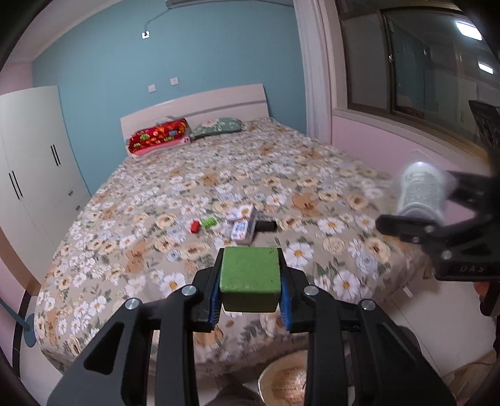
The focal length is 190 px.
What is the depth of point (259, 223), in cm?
57.8
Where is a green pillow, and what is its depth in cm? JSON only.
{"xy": [228, 124], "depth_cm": 180.0}
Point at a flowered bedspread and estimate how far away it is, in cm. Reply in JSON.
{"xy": [131, 244], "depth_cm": 59.5}
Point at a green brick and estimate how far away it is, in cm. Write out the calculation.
Location: (250, 282)
Edges: (220, 279), (280, 280)
Apparent size = sqrt((280 - 220)^2 + (280 - 279)^2) = 60 px
Physical size ≈ 2.9 cm
Depth = focal length * physical size / apparent size = 190 * 2.9 / 60 = 9.2 cm
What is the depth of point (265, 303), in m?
0.090
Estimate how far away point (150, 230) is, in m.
0.651
